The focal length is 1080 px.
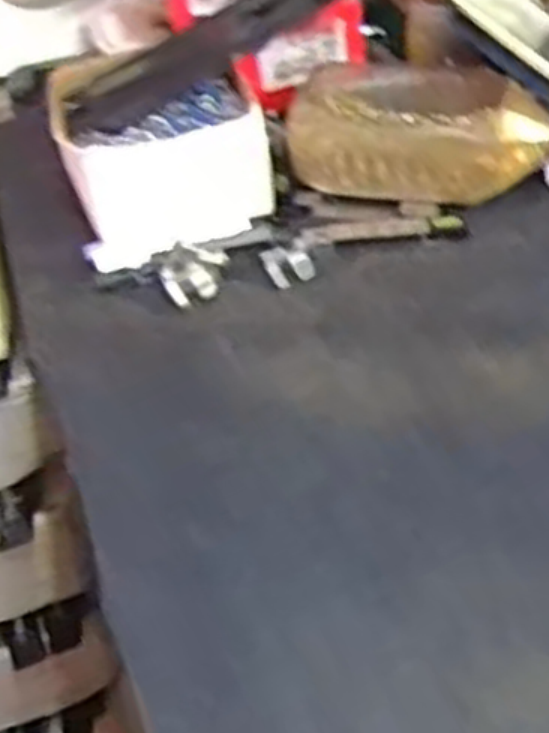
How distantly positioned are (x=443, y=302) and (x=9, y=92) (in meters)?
0.473

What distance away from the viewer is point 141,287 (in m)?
0.720

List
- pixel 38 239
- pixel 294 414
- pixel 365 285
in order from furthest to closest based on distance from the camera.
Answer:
pixel 38 239
pixel 365 285
pixel 294 414

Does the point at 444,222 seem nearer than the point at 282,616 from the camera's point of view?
No

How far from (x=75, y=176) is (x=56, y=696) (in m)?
0.457

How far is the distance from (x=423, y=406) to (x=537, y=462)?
0.241ft

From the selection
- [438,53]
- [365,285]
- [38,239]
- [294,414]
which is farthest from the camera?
[438,53]

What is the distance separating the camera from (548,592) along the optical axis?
19.31 inches

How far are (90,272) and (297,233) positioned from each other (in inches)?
5.48

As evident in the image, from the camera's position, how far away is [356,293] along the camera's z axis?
27.24 inches

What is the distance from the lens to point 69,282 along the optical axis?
73.3 centimetres

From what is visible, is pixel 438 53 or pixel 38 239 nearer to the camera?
pixel 38 239

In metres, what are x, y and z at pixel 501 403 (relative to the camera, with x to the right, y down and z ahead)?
(0.126, 0.021, 0.587)

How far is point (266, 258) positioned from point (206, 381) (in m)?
0.117

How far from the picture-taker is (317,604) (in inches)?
19.47

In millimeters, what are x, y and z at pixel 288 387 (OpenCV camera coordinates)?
(9, 12, 618)

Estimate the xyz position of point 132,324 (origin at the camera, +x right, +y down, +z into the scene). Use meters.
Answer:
(-0.088, -0.027, 0.692)

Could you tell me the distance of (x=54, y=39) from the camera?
39.84 inches

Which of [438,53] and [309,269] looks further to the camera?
[438,53]

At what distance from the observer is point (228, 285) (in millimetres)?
705

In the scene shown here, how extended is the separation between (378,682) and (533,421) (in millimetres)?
177

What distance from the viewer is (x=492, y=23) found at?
2.591 ft

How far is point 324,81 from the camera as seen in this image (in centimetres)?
80.5
